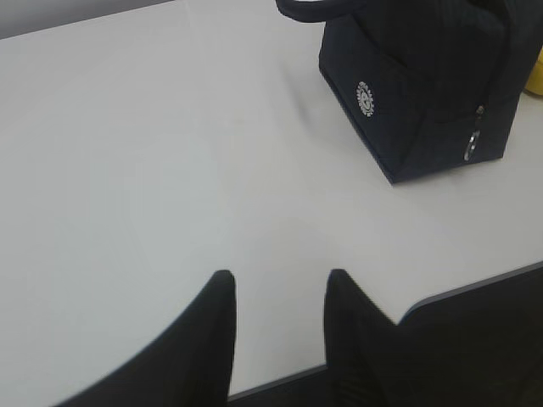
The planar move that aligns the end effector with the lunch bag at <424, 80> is 0.118 m to the right and 0.037 m up.
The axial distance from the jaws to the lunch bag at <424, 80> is 0.245 m.
